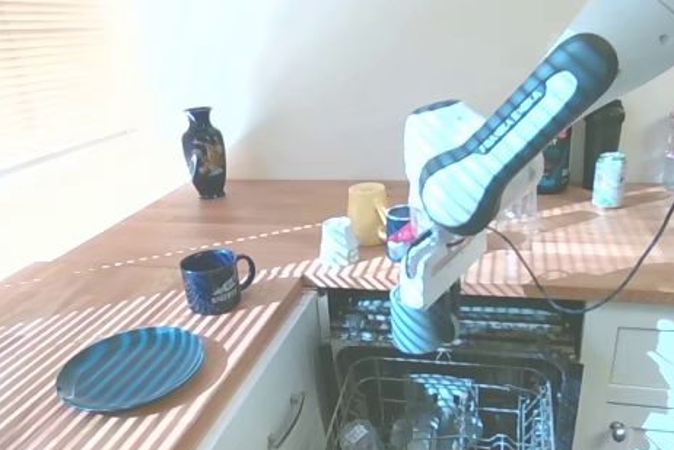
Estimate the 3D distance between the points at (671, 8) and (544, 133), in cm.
14.3
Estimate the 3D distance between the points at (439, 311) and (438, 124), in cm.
28.1
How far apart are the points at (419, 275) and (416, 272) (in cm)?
0.5
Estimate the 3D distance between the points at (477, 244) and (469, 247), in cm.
3.0
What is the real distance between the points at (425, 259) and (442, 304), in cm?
11.6
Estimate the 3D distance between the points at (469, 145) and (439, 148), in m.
0.118
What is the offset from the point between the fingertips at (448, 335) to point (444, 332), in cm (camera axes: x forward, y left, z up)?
-1.3, 0.9, 0.6
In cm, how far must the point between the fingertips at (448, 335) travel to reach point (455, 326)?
1.9
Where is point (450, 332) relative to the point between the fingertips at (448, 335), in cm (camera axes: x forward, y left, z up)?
-2.1, 0.2, 0.7
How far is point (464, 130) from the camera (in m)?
0.718
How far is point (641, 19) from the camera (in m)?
0.515
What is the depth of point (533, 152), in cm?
58.0
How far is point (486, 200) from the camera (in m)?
0.621
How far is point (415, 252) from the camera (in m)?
0.762
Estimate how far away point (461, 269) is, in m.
0.850
